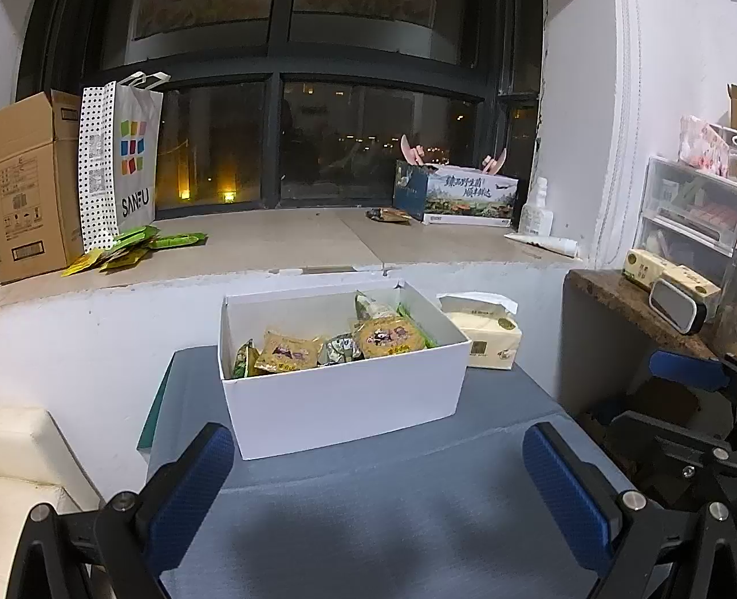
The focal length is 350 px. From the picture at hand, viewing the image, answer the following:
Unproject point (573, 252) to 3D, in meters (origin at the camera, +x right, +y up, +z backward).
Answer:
(0.510, 0.125, -0.770)

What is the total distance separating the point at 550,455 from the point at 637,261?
84.5 cm

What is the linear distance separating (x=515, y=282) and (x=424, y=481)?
496 mm

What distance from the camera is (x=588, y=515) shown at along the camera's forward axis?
60mm

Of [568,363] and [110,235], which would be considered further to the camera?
[568,363]

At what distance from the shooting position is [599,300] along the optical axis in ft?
2.11

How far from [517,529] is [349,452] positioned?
0.21m

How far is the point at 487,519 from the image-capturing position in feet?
0.98

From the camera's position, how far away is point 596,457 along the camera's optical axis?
1.196 feet

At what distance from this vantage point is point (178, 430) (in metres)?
0.38

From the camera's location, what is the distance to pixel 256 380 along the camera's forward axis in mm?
316

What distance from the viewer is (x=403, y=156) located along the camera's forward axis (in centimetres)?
107.7

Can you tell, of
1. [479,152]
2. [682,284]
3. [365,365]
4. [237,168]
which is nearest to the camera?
[365,365]

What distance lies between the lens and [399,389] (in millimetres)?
386

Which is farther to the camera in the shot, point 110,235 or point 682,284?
point 110,235

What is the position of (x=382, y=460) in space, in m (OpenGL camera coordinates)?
(0.016, -0.184, -0.374)

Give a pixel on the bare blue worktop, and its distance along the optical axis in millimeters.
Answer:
(387, 557), 262 millimeters

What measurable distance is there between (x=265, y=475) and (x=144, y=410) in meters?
0.41
